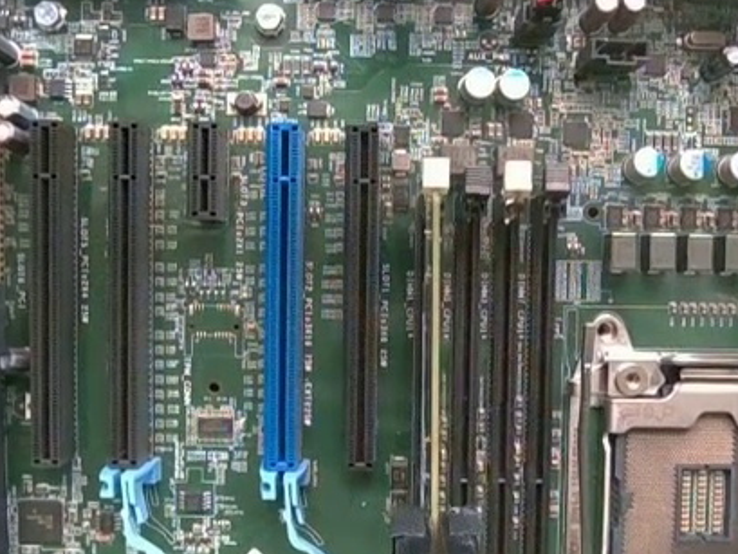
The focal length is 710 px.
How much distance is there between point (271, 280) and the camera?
18.7 cm

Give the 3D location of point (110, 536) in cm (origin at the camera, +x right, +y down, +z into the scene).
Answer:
(-7.1, 7.2, 19.5)

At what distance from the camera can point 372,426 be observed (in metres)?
0.190

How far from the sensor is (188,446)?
7.69 inches

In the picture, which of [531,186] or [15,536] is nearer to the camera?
[531,186]

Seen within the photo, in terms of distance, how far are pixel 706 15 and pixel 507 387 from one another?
11.7 centimetres

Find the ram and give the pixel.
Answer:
[437, 363]

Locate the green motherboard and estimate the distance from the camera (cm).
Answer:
[231,345], 19.5 cm

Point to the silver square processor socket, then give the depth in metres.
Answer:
(699,489), 0.192 metres

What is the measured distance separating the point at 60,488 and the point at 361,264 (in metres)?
0.104

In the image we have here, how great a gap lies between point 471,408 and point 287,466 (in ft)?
0.169

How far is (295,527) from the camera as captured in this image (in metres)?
0.180

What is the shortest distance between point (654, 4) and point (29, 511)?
22.1 cm

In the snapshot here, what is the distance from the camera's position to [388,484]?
7.66 inches

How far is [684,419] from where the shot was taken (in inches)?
7.41

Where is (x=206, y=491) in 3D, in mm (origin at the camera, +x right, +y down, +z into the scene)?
(-45, 59, 195)

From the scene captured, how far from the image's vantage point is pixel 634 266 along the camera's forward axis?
18.9 centimetres

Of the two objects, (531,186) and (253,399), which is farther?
(253,399)

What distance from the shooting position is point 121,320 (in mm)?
189
